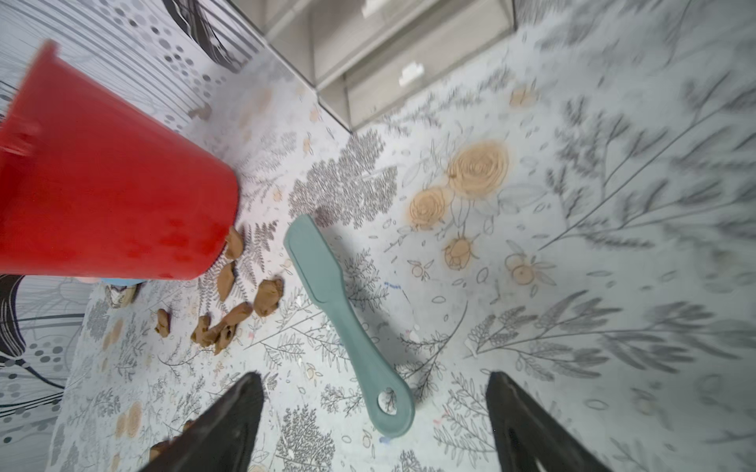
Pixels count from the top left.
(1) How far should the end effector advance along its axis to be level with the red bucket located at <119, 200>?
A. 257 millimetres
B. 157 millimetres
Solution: B. 157 millimetres
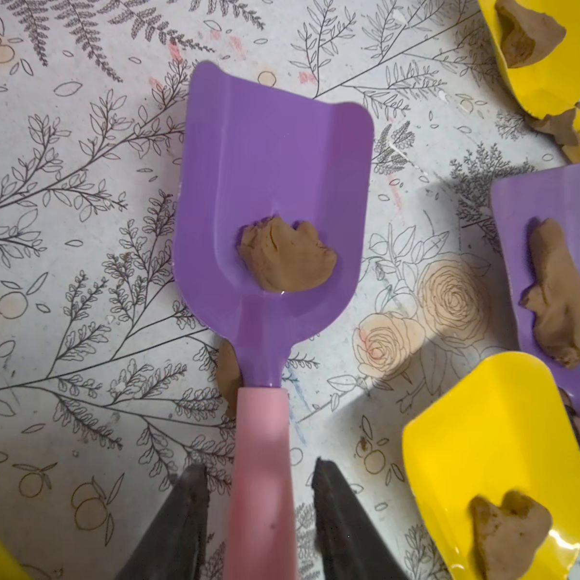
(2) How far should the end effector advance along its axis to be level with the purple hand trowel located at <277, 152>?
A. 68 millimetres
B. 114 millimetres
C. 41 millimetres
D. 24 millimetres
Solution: A. 68 millimetres
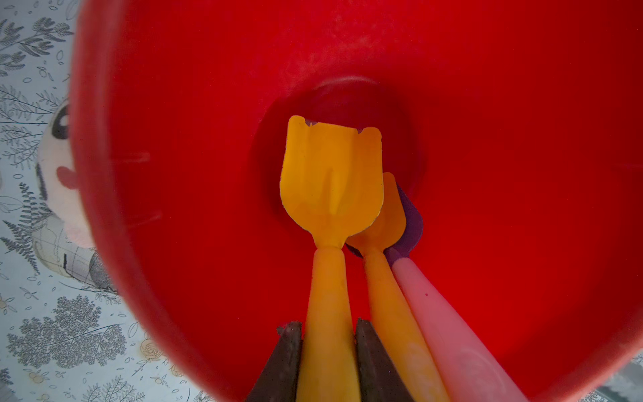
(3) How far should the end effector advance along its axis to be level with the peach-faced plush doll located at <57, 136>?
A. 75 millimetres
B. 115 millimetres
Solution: A. 75 millimetres
